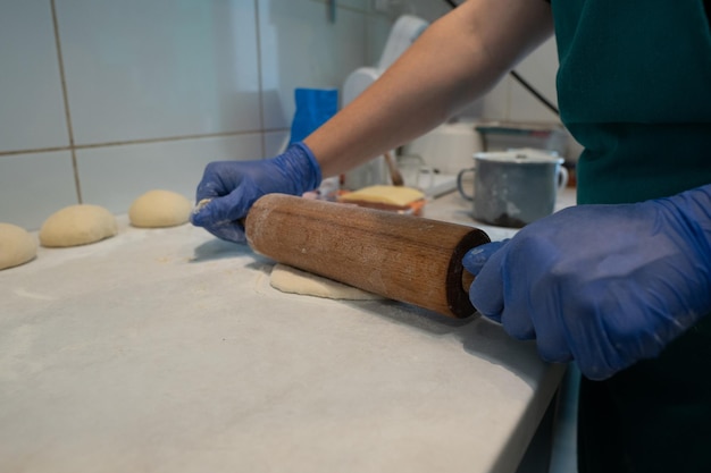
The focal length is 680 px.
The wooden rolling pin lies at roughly 64.7 cm from the camera.
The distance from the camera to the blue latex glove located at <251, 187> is 81.1 cm.
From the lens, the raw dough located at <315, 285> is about 69.0 cm away.
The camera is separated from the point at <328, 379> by 53.8 cm.
